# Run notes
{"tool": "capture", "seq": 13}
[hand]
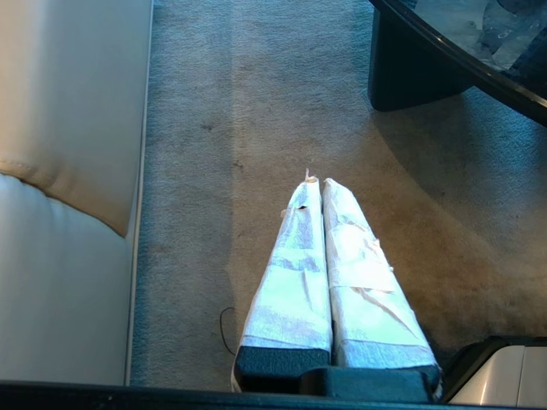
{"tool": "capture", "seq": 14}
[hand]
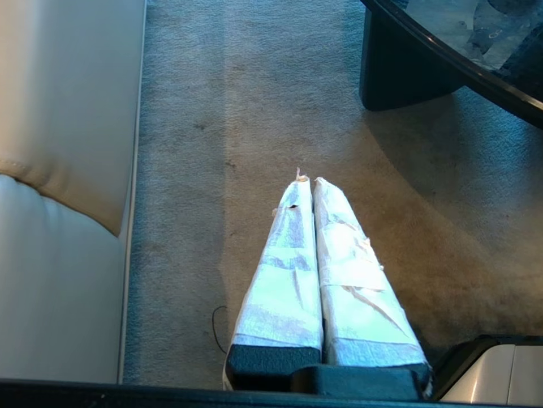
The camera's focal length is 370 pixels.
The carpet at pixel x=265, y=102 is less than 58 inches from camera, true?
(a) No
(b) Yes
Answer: b
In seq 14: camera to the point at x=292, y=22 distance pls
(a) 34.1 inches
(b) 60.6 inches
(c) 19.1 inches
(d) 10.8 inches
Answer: a
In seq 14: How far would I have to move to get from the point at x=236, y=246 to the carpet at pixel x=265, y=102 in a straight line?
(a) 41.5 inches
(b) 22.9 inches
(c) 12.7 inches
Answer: c
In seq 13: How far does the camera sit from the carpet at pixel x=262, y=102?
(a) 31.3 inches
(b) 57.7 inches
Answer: a
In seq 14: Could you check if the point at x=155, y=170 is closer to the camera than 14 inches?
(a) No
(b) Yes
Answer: a
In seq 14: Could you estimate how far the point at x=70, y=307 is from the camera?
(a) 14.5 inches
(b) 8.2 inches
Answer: a
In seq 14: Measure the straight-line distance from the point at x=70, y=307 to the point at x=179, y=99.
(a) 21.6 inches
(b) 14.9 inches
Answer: a
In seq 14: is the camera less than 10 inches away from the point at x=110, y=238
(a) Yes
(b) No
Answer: b
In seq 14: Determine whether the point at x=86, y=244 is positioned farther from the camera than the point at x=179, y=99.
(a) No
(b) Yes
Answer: a
